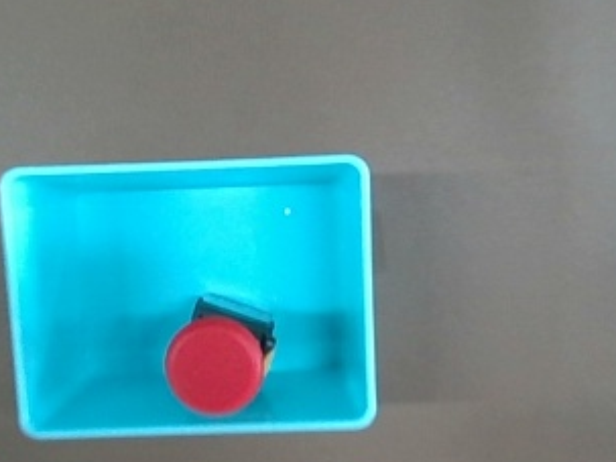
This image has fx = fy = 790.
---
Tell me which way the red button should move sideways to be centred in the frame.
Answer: right
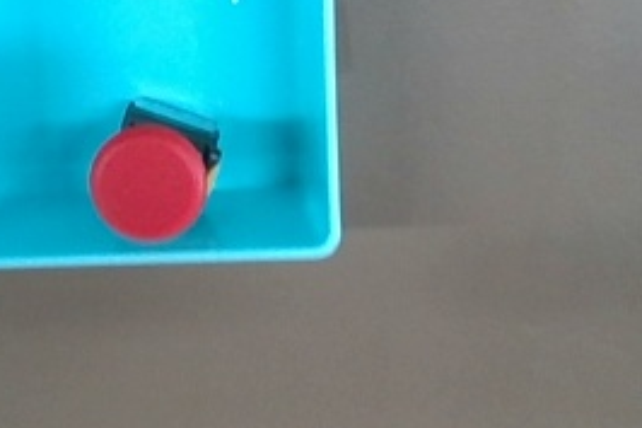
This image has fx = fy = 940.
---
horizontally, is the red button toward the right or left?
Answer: left
